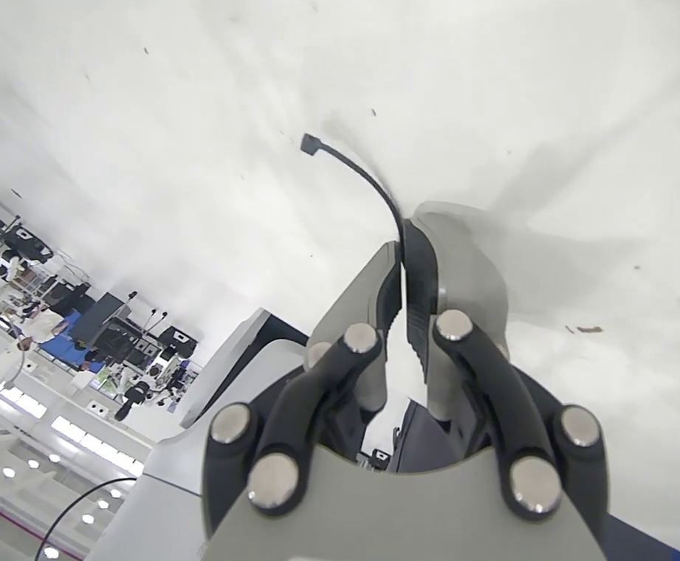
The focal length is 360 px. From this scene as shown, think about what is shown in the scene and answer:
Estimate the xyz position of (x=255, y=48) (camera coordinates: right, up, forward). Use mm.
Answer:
(-21, 58, 85)

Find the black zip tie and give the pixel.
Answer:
[353, 167]

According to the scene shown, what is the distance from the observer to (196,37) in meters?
0.093

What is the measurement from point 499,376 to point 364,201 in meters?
0.066

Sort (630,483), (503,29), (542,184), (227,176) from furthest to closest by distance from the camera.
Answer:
(630,483), (227,176), (542,184), (503,29)

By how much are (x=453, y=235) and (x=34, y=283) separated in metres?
5.132

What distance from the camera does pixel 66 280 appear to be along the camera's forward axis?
4255 millimetres

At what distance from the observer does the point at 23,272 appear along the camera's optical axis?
4.023 metres

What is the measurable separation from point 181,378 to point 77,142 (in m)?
5.400

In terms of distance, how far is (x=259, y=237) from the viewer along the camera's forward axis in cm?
17.8

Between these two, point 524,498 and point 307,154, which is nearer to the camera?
point 524,498

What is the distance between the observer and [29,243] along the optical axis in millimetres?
4058

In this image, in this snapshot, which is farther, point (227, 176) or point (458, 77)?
point (227, 176)

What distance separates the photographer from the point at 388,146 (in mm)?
88

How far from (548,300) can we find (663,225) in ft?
0.144

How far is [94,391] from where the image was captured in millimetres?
4546

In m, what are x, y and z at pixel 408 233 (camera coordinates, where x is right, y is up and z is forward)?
(0.022, 0.014, 0.105)

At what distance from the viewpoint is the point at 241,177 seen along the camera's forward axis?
141mm
